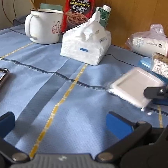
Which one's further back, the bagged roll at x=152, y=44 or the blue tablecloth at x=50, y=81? I'd go with the bagged roll.
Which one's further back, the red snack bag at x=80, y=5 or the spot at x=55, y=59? I'd go with the red snack bag at x=80, y=5.
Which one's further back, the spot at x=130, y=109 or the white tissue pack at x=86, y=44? I'd go with the white tissue pack at x=86, y=44.
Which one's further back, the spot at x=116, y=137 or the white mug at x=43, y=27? I'd go with the white mug at x=43, y=27.
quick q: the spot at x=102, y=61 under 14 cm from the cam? no
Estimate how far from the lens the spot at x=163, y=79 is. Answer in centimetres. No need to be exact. I'd say 28 cm.
